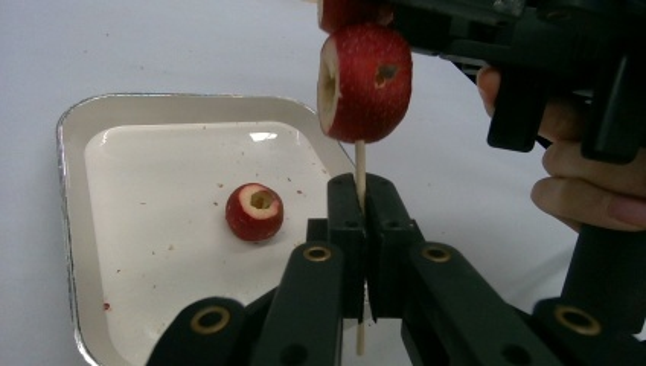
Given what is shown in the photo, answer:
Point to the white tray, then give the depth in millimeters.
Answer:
[189,105], 201 millimeters

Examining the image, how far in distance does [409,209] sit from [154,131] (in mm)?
173

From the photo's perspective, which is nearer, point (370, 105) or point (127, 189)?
point (370, 105)

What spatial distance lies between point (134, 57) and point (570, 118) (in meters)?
0.260

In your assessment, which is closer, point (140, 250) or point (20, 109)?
point (140, 250)

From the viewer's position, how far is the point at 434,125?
1.110 feet

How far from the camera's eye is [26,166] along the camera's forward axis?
0.153 m

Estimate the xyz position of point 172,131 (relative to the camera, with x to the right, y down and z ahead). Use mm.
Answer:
(-90, -31, 197)

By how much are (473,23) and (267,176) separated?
0.435 ft

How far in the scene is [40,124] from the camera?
0.170 meters

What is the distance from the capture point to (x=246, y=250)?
16.4cm

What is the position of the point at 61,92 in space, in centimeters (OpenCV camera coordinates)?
(-15.1, -5.2, 18.9)

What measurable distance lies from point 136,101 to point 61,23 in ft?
0.356

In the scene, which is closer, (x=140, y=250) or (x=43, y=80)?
(x=140, y=250)

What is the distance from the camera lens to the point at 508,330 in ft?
0.160

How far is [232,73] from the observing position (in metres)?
0.264

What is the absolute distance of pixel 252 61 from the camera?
28.7 cm

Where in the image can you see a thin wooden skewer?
(360,163)

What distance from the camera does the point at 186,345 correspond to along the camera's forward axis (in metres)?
0.050
